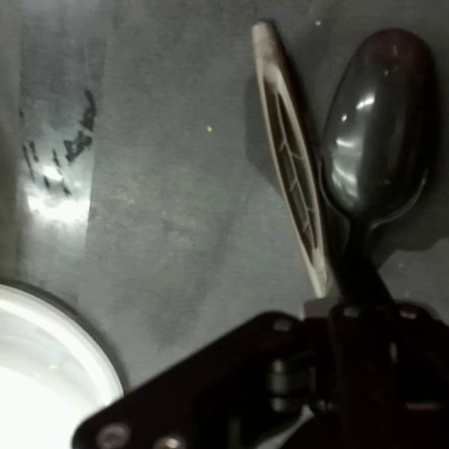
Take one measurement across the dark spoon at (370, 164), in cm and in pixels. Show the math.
Actual size: about 3.3 cm
Edge pixels: (322, 155), (426, 176)
Apparent size = sqrt((426 - 322)^2 + (176 - 155)^2) = 106 px
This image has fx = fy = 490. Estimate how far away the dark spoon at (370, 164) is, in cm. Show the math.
Depth = focal length * actual size / apparent size = 490 * 3.3 / 106 = 15.3 cm
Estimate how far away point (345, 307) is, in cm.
12.7
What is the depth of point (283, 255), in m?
0.188
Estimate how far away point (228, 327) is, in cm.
21.0
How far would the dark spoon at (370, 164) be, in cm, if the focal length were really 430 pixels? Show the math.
Depth = focal length * actual size / apparent size = 430 * 3.3 / 106 = 13.4 cm
